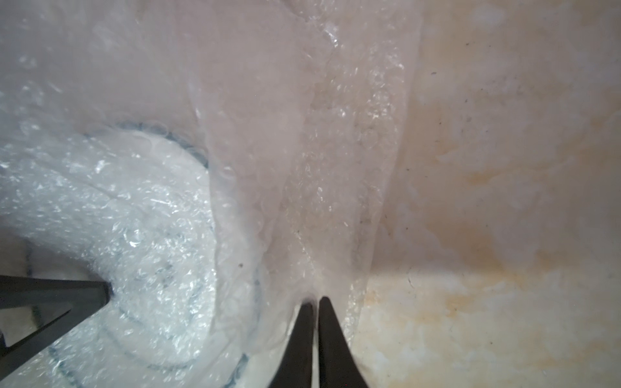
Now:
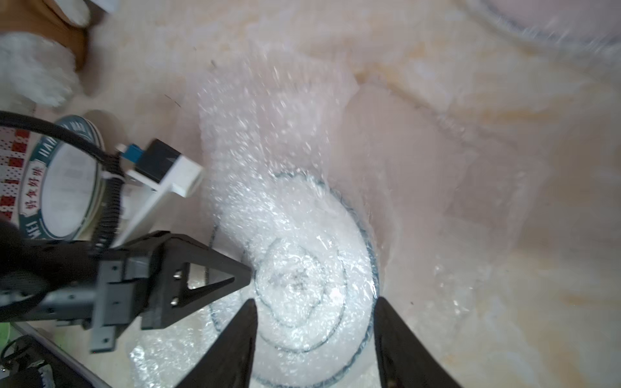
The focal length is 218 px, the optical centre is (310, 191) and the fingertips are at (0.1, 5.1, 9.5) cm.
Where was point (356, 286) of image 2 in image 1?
[226, 244]
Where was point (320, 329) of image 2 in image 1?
[207, 325]
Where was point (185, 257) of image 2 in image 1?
out of view
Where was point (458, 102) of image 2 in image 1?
out of view
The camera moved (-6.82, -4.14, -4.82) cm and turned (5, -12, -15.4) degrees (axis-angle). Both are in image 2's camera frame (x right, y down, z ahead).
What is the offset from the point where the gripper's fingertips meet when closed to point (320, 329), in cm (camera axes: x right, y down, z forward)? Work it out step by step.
In image 1: (207, 325)
Lens distortion: small
With the camera's turn undone = (207, 325) rotated by (-5, 12, 15.4) degrees = (222, 313)
Shift in x = 222 - 320 = -98 px
Pixels from centre = 222 - 310 = -88 px
Depth = (focal length * move right - pixels from centre * move ahead) / shift = (218 * (-6.82) - (-88) * (-4.82)) / (-98) = (-1486.76 - 424.16) / (-98) = -1910.92 / (-98) = 19.5 cm
Right of the camera: about 0.9 cm
Down from the camera: about 11.5 cm
From the fingertips = (right, down, depth) - fingertips = (0.9, 11.5, 19.5) - (0.1, 5.1, 9.5) = (0.8, 6.4, 10.0) cm
Would the fingertips close on that exact spot? no
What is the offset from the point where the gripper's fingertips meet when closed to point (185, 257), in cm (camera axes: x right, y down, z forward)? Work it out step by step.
In image 1: out of view, so can't triangulate
Depth by eye: about 18.8 cm
Right of the camera: about -10.8 cm
Down from the camera: about 5.3 cm
From the fingertips = (right, down, depth) - fingertips = (-10.8, 5.3, 18.8) - (0.1, 5.1, 9.5) = (-10.9, 0.2, 9.3) cm
Would the fingertips close on that exact spot? no
